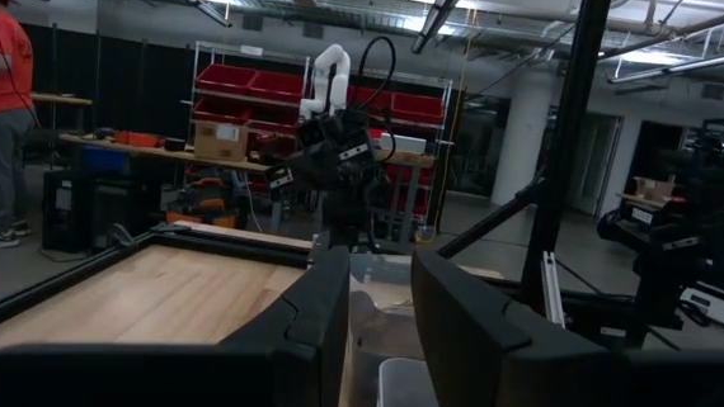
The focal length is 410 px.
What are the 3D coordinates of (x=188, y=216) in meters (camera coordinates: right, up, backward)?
(-1.120, -0.082, -2.618)

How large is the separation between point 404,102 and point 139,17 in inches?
135.13

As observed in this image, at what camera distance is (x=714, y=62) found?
4.671m

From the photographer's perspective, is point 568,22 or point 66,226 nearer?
point 66,226

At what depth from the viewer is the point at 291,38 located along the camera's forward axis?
4.877 m

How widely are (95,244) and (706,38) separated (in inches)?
248.60

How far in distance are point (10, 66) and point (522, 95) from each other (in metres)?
4.857

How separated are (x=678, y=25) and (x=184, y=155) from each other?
5040 millimetres

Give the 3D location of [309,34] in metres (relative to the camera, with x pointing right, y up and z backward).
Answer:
(-0.635, 2.027, -4.881)

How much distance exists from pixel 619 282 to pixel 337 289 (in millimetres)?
4237

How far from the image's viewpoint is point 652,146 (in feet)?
16.544

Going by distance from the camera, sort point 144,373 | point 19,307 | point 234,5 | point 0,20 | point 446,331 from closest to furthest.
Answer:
point 144,373 < point 446,331 < point 19,307 < point 0,20 < point 234,5

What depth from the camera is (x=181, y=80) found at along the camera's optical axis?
4.342m

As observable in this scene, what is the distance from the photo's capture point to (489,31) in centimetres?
469.4

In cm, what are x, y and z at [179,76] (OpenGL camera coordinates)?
(-196.9, 137.2, -434.6)

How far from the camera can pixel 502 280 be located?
0.832 metres

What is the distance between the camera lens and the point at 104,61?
431.7cm

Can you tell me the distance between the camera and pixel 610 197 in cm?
510.8

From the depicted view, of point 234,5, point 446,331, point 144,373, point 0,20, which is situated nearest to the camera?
point 144,373

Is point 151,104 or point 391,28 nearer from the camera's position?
point 151,104

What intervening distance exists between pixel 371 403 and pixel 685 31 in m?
5.491

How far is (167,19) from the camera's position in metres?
4.816

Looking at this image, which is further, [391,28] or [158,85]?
[391,28]
